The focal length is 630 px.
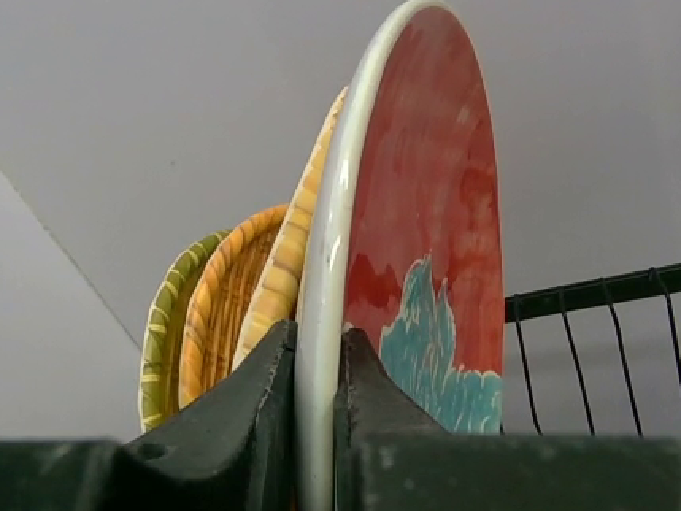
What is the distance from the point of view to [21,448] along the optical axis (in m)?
0.034

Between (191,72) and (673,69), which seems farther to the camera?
(191,72)

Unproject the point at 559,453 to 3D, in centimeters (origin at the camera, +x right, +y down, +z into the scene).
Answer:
(1.2, 1.1, 3.3)

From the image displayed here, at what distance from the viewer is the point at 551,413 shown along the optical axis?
449mm

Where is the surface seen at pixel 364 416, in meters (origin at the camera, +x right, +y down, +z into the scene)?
(0.003, 0.023, 0.089)

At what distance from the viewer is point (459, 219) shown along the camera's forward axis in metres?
0.252

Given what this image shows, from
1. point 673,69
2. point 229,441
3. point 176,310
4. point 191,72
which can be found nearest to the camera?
point 229,441

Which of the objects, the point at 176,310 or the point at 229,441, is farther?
the point at 176,310

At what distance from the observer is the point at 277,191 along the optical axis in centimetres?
38.6

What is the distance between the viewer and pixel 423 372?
0.227m

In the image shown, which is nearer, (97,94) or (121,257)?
(97,94)

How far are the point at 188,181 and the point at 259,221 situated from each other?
0.457ft

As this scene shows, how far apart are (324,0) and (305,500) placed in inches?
11.08

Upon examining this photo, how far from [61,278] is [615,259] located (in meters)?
0.358

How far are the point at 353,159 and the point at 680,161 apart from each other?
289mm

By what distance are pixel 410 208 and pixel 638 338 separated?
274mm

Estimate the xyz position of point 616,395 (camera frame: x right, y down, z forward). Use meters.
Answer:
(0.195, 0.099, 0.433)

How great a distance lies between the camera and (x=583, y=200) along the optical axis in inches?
14.30

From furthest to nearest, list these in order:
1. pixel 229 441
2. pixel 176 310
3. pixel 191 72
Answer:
pixel 191 72 > pixel 176 310 > pixel 229 441

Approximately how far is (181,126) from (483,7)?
0.594ft

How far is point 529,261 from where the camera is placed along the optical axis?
390mm

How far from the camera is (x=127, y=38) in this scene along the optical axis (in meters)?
0.346

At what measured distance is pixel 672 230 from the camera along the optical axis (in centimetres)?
36.6
